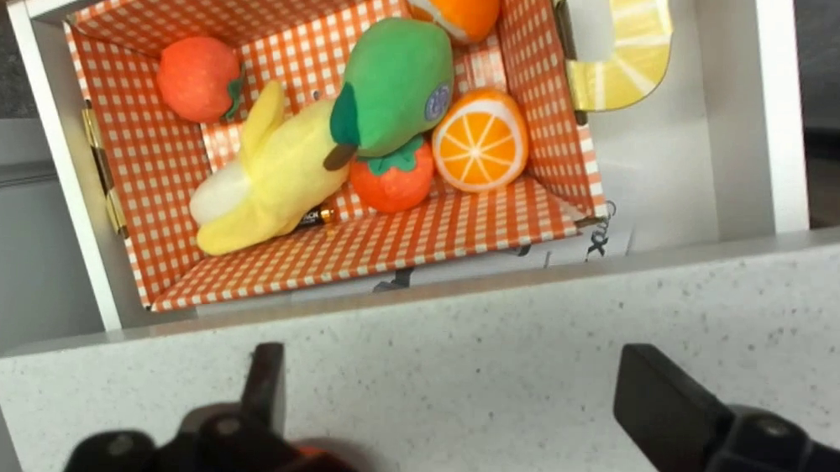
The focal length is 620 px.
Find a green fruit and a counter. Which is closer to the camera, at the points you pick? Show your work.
Green fruit: pixel (397, 83), depth: about 33.6 cm
Counter: pixel (478, 317), depth: about 26.5 cm
Compare the depths: 26.5 < 33.6
Closer: counter
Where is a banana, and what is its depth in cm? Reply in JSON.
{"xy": [275, 180], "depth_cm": 38.5}
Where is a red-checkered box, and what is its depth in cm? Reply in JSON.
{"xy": [142, 192], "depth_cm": 39.4}
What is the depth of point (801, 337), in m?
0.232
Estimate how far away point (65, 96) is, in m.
0.384
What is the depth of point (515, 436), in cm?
27.4
